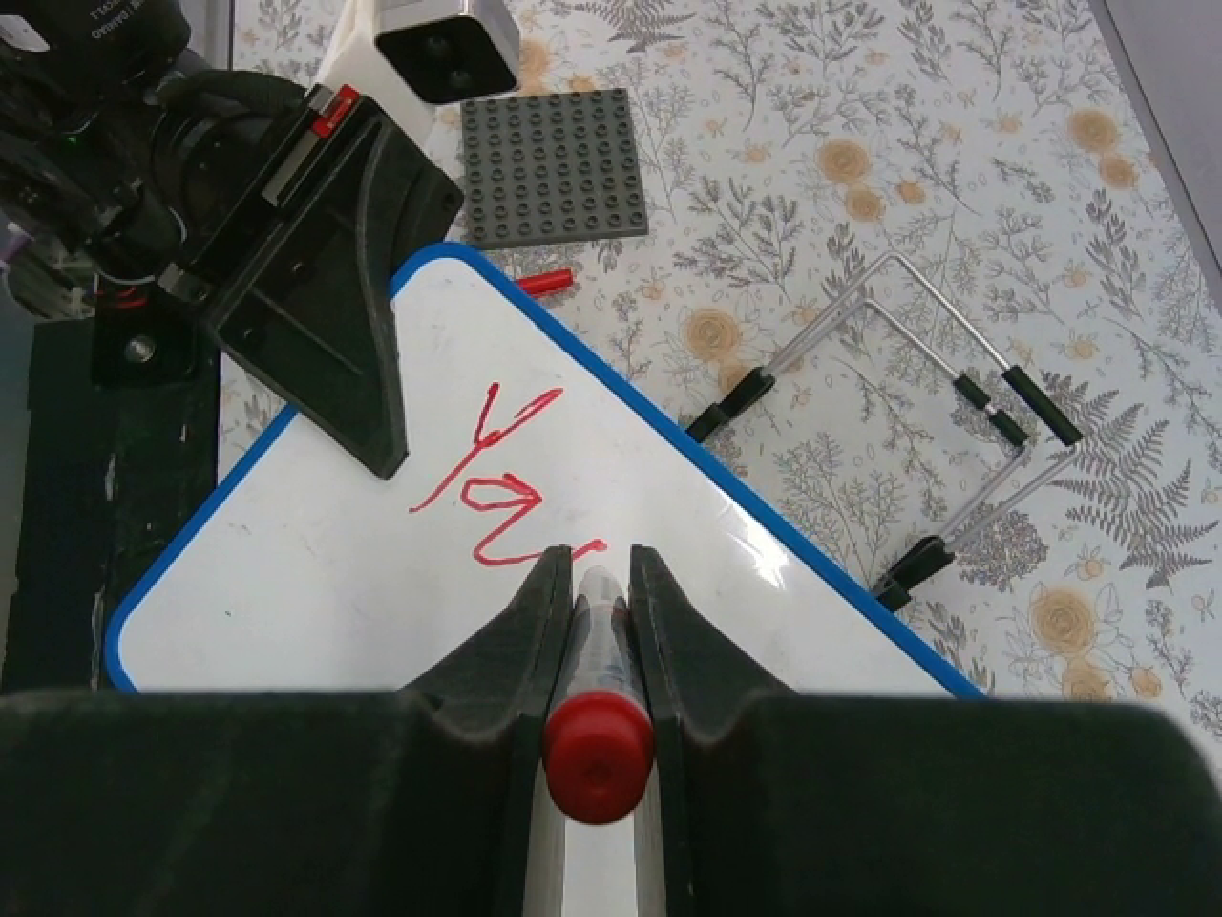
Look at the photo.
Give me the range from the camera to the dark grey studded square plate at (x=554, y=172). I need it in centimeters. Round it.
55 centimeters
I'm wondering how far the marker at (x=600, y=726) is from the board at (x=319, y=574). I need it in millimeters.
214 millimeters
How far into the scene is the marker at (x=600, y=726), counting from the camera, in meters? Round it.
0.07 meters
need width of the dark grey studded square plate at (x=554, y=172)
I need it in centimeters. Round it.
13 centimeters
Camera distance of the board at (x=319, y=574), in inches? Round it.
10 inches
